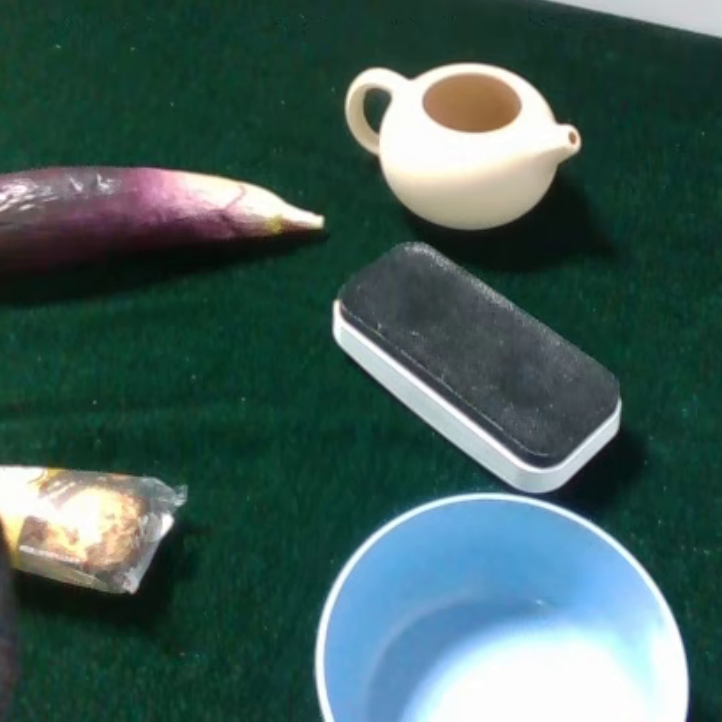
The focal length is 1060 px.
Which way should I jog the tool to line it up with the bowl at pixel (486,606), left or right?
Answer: right
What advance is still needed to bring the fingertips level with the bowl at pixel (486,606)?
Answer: 219 mm
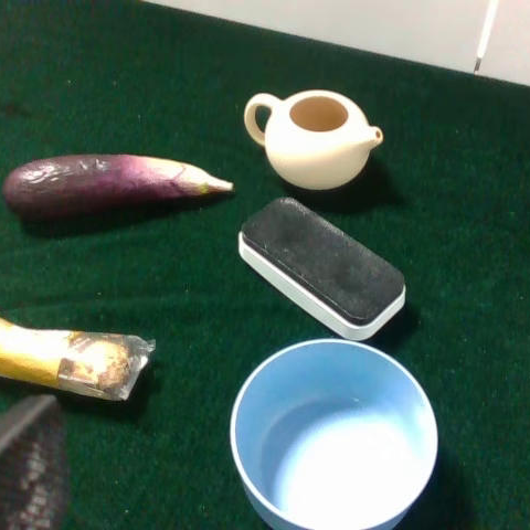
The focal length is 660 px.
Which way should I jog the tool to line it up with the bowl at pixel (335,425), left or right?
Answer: right
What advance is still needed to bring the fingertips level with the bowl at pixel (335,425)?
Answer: 253 mm
